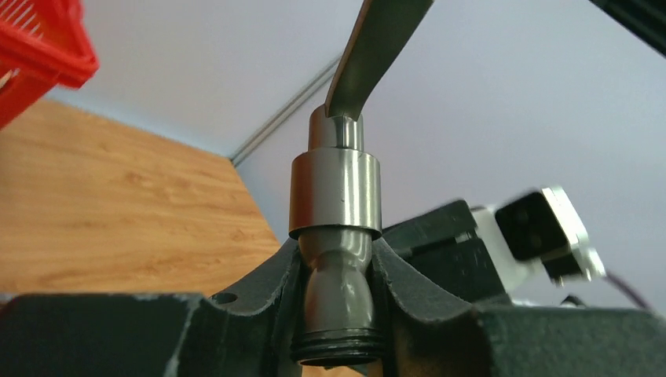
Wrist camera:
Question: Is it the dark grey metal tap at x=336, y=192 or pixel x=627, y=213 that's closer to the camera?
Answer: The dark grey metal tap at x=336, y=192 is the nearer one.

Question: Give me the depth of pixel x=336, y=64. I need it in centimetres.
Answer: Pixel x=336, y=64 sits about 94.1cm away.

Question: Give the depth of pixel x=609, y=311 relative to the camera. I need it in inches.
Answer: 1.3in.

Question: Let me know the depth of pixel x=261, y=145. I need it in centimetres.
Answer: Looks like 102.6cm.

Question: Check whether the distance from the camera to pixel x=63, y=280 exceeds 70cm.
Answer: no

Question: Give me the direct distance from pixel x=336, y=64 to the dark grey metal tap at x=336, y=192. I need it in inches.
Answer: My estimate is 35.7in.

